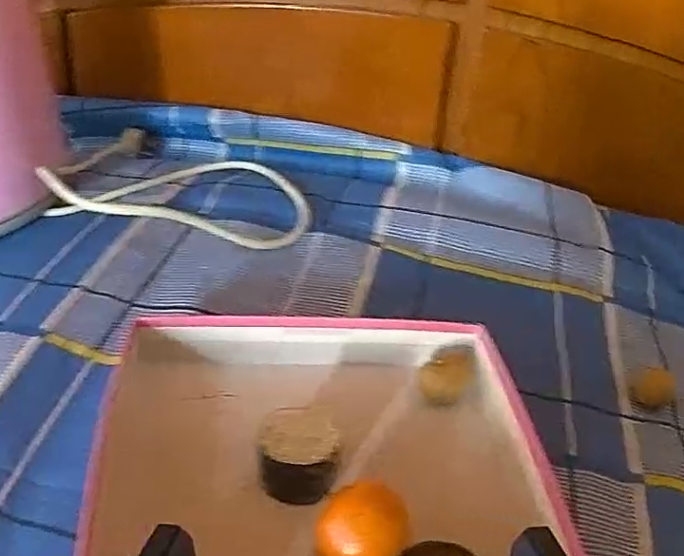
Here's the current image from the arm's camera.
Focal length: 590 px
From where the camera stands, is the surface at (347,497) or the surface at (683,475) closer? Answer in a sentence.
Between the surface at (347,497) and the surface at (683,475), the one more in the foreground is the surface at (347,497).
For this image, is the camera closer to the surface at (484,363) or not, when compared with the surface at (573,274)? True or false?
true
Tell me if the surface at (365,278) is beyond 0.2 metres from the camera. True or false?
true
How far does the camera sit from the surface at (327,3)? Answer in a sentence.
Measured from the camera, the surface at (327,3) is 0.47 metres away.
